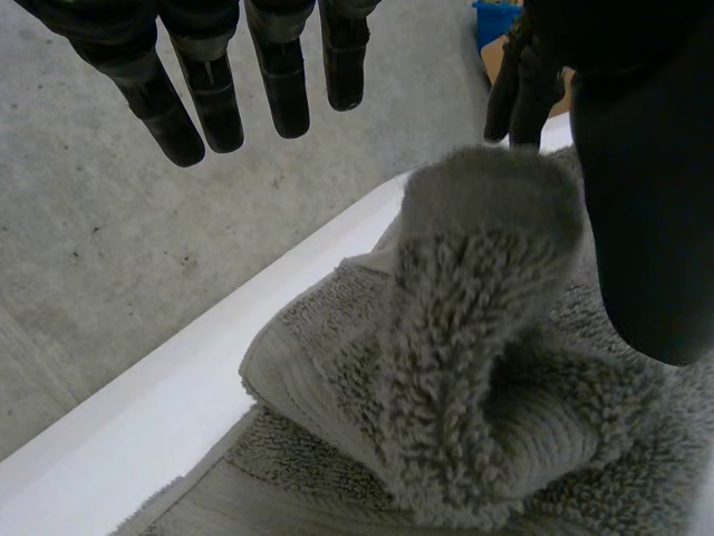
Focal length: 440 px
what is distance of the point at (194, 183) to the camera
[mm] approximately 637 millimetres
Camera-to-point at (40, 74) range? [mm] approximately 526 millimetres
Which one's further back, the point at (55, 96) or the point at (305, 232)? the point at (305, 232)
Does the point at (179, 257) or the point at (464, 48) sit farther from the camera? the point at (464, 48)
I want to know how far the point at (259, 284) is from the camera. [mm] approximately 619 millimetres
